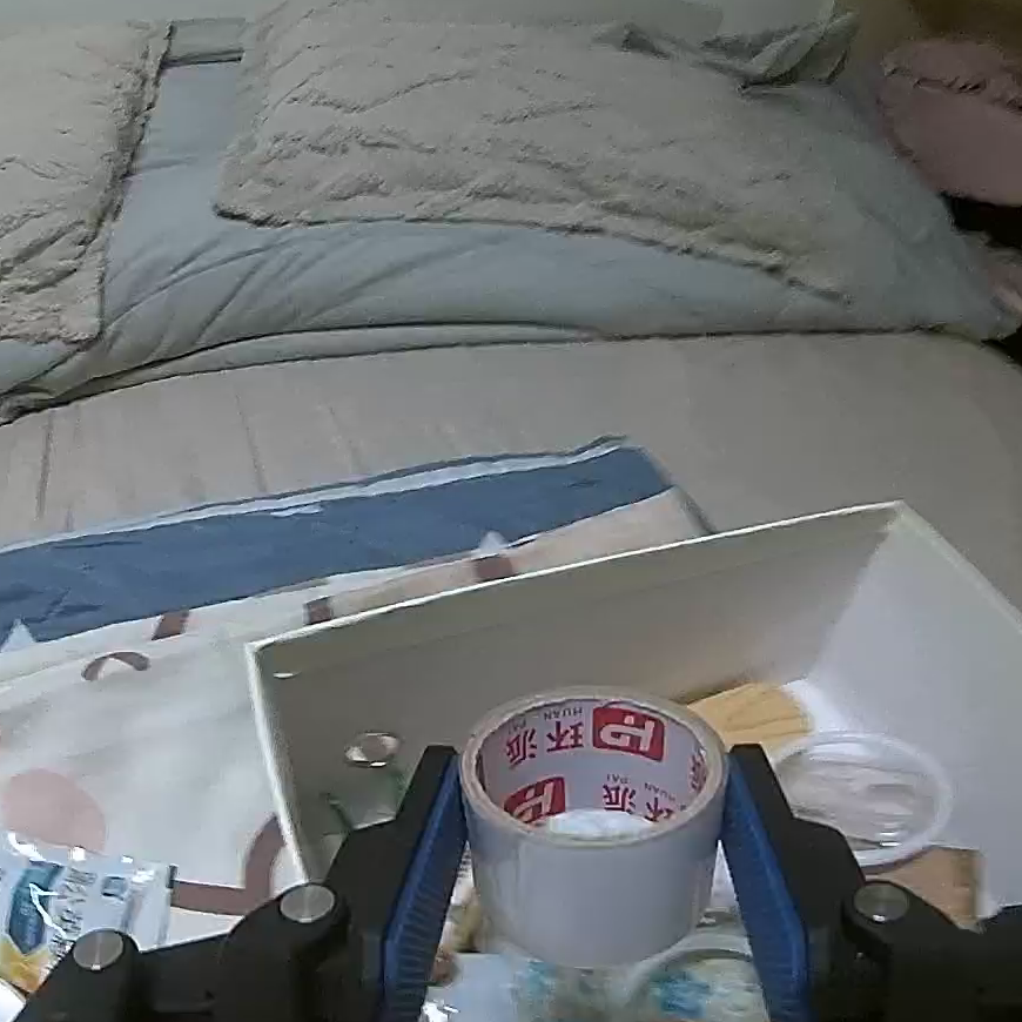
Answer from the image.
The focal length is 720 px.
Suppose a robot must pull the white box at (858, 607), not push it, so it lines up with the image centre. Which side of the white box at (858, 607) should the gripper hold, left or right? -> left
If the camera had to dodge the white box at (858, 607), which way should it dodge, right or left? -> left
